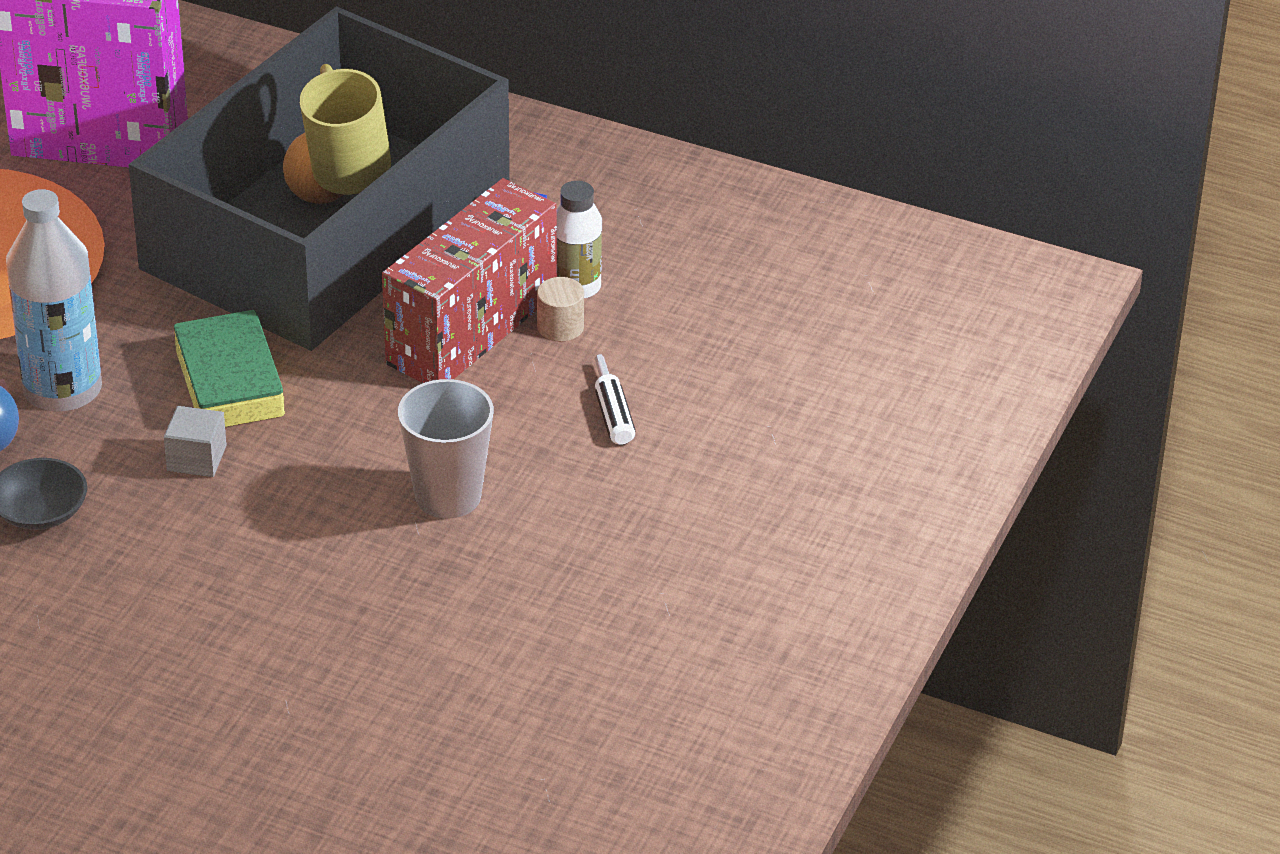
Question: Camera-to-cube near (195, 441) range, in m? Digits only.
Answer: 3.11

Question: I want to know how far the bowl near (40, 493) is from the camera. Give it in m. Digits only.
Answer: 3.11

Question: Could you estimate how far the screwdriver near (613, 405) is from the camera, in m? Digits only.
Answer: 3.17

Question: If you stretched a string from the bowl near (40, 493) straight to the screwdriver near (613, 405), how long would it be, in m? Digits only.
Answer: 0.50

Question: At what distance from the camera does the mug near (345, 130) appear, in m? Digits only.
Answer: 3.26

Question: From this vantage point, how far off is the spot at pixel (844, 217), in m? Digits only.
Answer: 3.41

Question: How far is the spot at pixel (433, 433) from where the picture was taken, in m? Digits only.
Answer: 3.11

